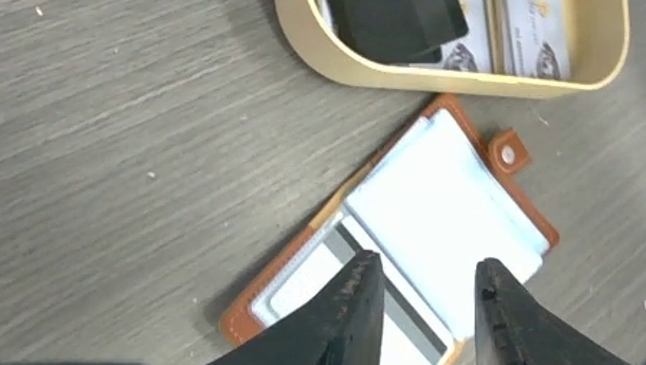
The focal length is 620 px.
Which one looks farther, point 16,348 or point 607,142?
point 607,142

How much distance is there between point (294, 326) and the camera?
9.8 cm

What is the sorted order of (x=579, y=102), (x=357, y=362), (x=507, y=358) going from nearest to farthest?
1. (x=507, y=358)
2. (x=357, y=362)
3. (x=579, y=102)

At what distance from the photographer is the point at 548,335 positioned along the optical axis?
0.086 m

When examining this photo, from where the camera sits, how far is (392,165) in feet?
0.953

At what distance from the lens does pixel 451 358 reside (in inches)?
11.79

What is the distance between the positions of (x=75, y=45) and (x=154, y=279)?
9.3cm

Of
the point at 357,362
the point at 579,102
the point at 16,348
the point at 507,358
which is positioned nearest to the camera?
the point at 507,358

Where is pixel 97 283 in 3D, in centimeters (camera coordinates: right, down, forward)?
(-8.2, 3.8, 25.0)

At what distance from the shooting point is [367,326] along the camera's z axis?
12.2cm

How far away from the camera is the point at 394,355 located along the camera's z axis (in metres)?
0.282

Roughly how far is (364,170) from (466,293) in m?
0.080

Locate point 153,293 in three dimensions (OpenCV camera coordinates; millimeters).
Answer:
(-64, 44, 257)

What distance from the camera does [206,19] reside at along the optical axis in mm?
272

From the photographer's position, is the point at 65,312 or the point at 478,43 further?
the point at 478,43

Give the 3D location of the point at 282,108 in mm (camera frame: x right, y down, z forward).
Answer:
(-16, -33, 283)

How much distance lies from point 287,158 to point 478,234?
4.04 inches

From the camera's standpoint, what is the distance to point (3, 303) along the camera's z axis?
0.238m

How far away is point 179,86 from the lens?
0.873 ft

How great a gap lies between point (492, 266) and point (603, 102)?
28.3 cm

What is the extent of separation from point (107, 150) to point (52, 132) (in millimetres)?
19

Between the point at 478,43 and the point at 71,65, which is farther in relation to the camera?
the point at 478,43

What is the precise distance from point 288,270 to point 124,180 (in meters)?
0.073
